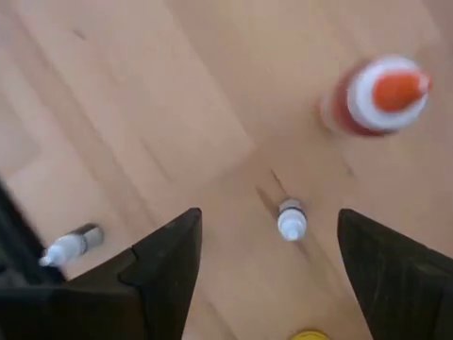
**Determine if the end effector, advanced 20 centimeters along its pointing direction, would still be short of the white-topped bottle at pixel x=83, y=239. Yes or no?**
No

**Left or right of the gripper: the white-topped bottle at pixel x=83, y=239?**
Left

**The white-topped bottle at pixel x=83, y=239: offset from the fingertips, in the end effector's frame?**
13.3 centimeters left, 7.1 centimeters down, 9.5 centimeters forward

